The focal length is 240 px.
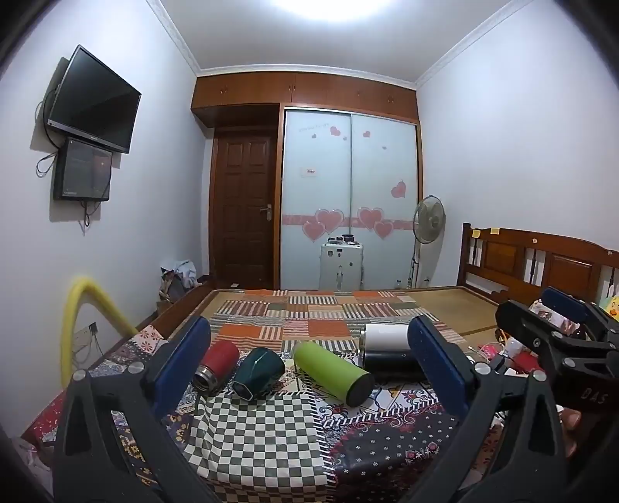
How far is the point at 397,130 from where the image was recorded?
221.7cm

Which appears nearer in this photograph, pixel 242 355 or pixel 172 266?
pixel 242 355

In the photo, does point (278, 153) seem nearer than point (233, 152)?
Yes

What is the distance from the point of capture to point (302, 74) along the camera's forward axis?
203.4 cm

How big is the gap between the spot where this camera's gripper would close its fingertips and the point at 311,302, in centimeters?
123.0

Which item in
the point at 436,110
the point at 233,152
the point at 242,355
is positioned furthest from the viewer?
the point at 233,152

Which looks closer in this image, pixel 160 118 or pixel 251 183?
pixel 160 118

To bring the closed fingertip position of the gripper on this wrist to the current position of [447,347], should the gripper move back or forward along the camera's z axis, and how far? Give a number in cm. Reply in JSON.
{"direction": "back", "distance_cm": 5.1}

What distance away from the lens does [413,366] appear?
1.182 feet

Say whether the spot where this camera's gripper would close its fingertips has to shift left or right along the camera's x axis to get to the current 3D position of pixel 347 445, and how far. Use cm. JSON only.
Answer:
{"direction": "right", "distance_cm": 5.1}

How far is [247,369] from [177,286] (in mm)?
1743

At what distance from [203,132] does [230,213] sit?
1.114 metres

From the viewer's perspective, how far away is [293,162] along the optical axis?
7.282 ft

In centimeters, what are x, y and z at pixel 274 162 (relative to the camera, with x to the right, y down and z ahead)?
(-43.9, -106.2, 275.7)

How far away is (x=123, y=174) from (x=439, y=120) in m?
2.681

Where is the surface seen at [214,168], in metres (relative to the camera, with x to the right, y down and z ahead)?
(-1.199, -1.019, 2.701)

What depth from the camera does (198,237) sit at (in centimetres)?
267.5

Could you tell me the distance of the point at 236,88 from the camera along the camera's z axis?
2003mm

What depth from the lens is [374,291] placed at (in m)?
1.551

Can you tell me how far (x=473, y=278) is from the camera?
1501 millimetres

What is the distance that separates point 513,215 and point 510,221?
0.046m

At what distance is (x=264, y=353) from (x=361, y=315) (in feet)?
2.866

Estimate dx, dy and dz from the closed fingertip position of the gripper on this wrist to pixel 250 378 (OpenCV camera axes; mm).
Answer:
(-92, 165, 193)

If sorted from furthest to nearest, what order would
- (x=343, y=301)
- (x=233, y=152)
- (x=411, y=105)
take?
1. (x=233, y=152)
2. (x=411, y=105)
3. (x=343, y=301)

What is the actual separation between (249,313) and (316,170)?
5.236 ft

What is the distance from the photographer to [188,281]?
1809 mm

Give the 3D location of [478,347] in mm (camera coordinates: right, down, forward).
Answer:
(698, 404, 740)
